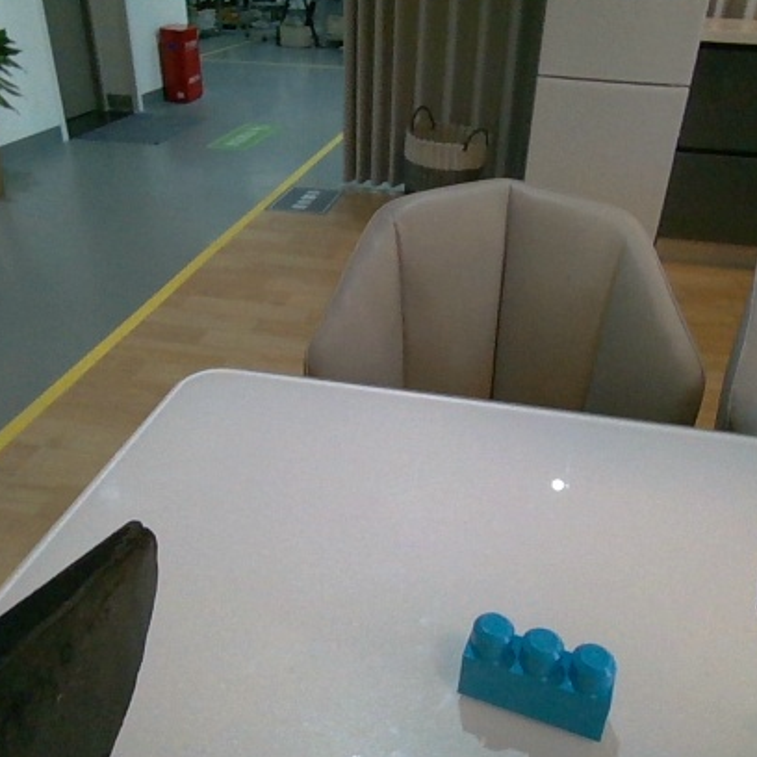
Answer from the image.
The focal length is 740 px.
### the move, not forward, that aims the claw at the blue brick located at (538, 672) in m? A rough figure will do.
It needs 0.08 m to the right and 0.30 m down.

### Going 0.1 m along the direction the fingers point: short of the blue brick located at (538, 672) still? True or false?
True

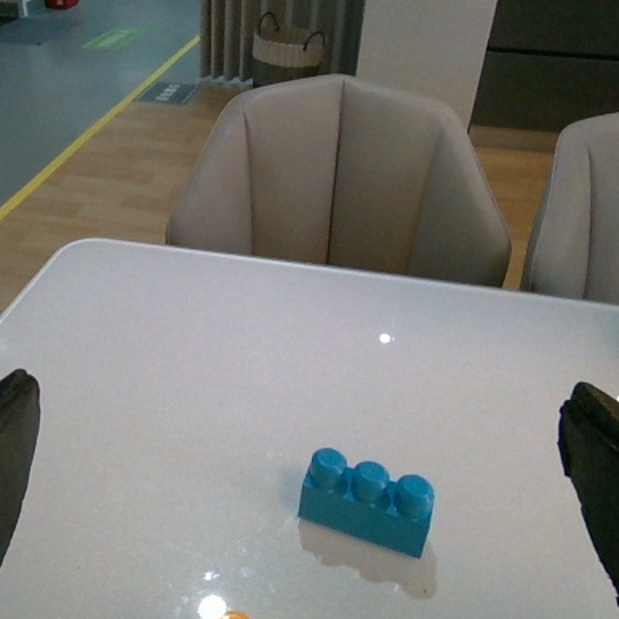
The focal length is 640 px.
### the move, not forward, that aims the claw at the blue three-stud brick located at (370, 503) in m? A rough figure will do.
It needs 0.08 m to the right and 0.30 m down.

### Going 0.5 m along the direction the fingers point: short of the blue three-stud brick located at (370, 503) still? True or false?
False

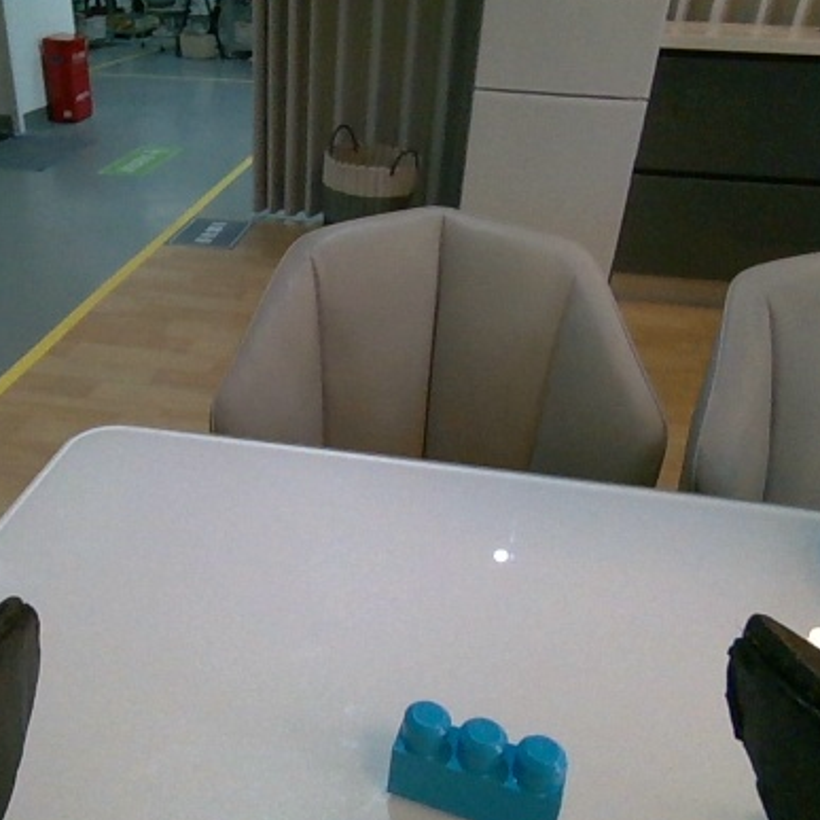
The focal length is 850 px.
### the move, not forward, that aims the claw at the blue brick located at (479, 770) in m? A rough figure will do.
It needs 0.09 m to the right and 0.30 m down.

### Going 0.1 m along the direction the fingers point: short of the blue brick located at (479, 770) still? True or false?
True

